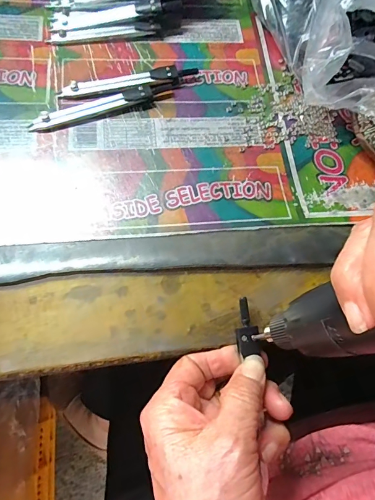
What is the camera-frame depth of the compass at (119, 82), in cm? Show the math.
Edges: (57, 94), (198, 70)
Actual size parallel to the image plane ≈ 11.8 cm
Size in the image = √((198 - 57)² + (94 - 70)²) = 143 px
Focal length ≈ 350 px
Distance = focal length · actual size / size in the image = 350 · 11.8 / 143 = 28.9 cm
